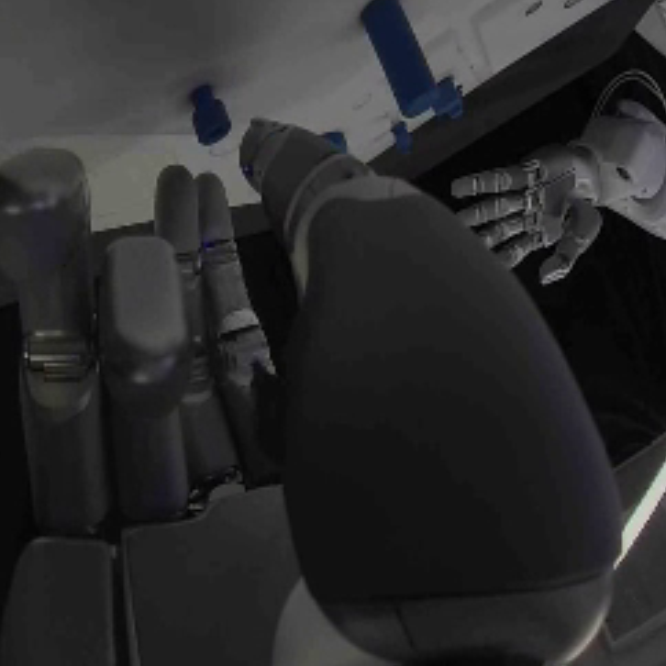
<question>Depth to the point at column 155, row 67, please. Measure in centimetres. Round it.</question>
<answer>9 centimetres.</answer>
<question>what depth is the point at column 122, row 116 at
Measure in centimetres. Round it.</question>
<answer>10 centimetres.</answer>
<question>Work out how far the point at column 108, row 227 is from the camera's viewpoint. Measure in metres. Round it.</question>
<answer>0.20 metres.</answer>
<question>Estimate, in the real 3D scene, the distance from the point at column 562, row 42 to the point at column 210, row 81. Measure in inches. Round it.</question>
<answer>15 inches.</answer>
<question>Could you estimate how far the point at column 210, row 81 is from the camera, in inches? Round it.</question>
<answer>4 inches.</answer>
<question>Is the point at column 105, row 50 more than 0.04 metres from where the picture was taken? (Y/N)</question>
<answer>Y.</answer>
